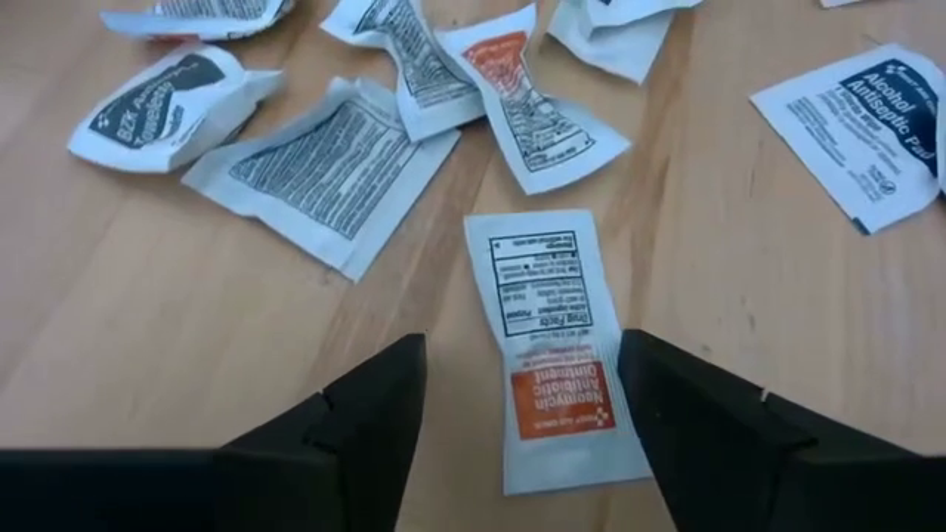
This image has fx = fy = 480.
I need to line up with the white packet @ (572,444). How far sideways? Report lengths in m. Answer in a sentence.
Taken left-right from the claw, the white packet @ (572,444) is located 0.010m right.
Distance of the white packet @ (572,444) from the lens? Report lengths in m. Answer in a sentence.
The distance between the lens and the white packet @ (572,444) is 0.105m.
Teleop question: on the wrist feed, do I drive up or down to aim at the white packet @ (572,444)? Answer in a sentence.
To line up on the white packet @ (572,444), the camera view shows the gripper should go down.
